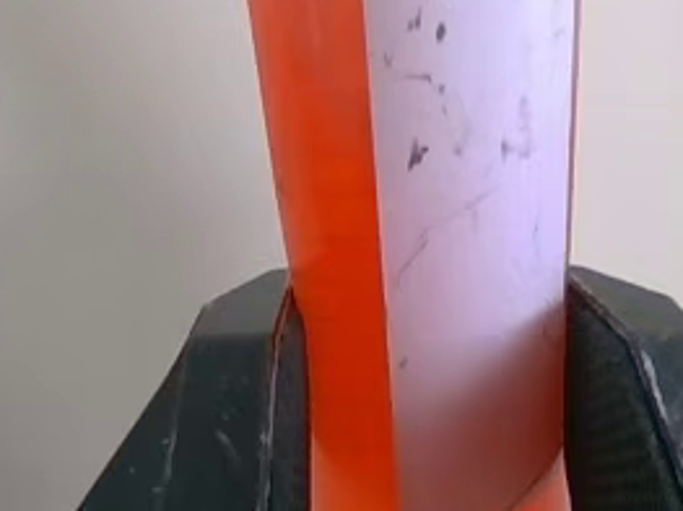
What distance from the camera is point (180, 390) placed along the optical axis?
0.07 m

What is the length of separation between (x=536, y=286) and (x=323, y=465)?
0.086 ft

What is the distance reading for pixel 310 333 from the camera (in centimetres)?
8.7

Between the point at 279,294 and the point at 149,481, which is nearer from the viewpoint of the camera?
the point at 149,481

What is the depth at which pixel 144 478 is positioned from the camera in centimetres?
6.8

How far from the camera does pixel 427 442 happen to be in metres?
0.09

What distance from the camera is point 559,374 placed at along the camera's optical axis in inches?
3.53

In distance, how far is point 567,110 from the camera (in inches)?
3.12

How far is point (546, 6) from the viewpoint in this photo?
0.239 ft

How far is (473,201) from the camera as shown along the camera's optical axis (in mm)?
76

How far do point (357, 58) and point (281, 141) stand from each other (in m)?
0.01

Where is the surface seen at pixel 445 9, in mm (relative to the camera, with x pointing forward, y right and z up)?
(69, 7, 17)

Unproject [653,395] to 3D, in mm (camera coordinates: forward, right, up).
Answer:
(72, 22, -10)

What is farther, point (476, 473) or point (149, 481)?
point (476, 473)

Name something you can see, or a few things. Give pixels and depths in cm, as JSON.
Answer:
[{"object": "red test tube", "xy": [398, 110], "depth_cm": 7.2}, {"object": "matt paper label", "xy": [473, 182], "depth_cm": 7.5}]

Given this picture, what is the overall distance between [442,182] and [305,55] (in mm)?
14
